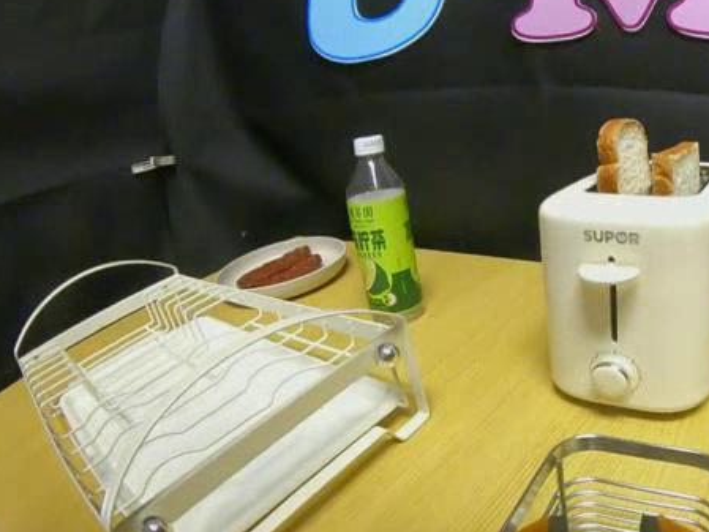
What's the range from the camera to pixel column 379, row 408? about 0.370 metres
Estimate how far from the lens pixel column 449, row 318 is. about 0.523 metres
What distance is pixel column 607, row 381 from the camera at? about 0.289 metres
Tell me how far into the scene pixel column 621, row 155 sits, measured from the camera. about 0.328 metres
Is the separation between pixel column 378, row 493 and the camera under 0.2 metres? no
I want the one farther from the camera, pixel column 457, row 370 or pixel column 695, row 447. pixel column 457, row 370
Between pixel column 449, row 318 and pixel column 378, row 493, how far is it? about 0.256 metres
